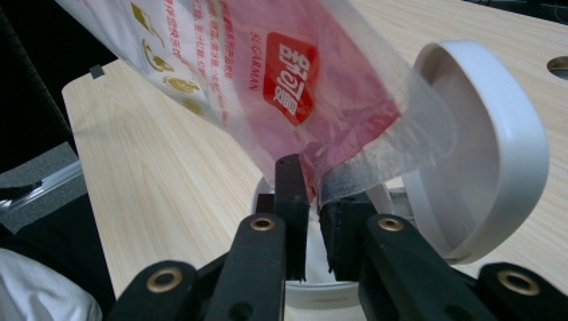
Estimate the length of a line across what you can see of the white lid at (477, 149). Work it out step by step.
Actual size ≈ 6.9 cm
Edge pixels: (467, 261), (487, 51)
Apparent size = sqrt((487 - 467)^2 + (261 - 51)^2) = 211 px
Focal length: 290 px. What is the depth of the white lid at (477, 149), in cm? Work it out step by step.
Depth = focal length * actual size / apparent size = 290 * 6.9 / 211 = 9.5 cm
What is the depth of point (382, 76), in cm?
7.3
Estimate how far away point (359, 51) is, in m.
0.073
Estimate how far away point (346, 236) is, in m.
0.079
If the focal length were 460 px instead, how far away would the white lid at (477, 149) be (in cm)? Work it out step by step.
Depth = focal length * actual size / apparent size = 460 * 6.9 / 211 = 15.0 cm
